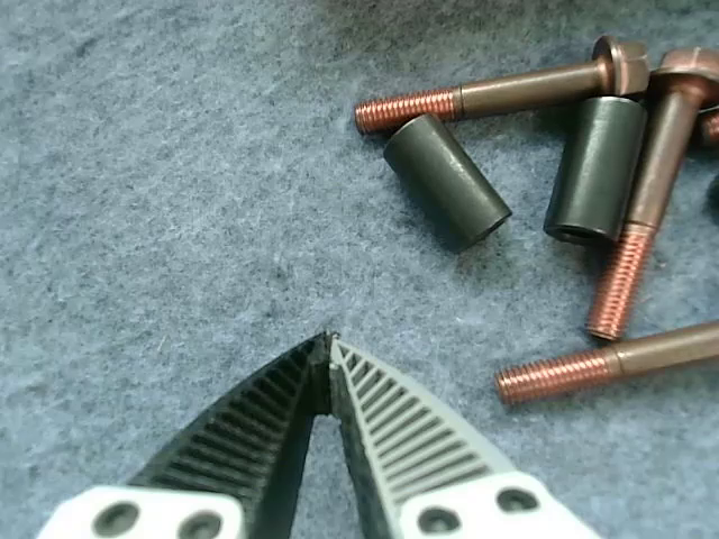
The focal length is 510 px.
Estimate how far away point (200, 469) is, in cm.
8.6
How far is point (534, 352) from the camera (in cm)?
13.4
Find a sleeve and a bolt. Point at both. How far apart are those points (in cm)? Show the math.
Sleeve: at (448, 179), depth ≈ 12.7 cm
Bolt: at (506, 90), depth ≈ 13.4 cm
Difference in the image plane ≈ 2.9 cm
Depth difference = 13.4 − 12.7 = 0.7 cm
Straight-line distance = √(difference in the image plane² + depth difference²) = √(2.9² + 0.7²) = 3.0 cm
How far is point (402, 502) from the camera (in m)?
0.078
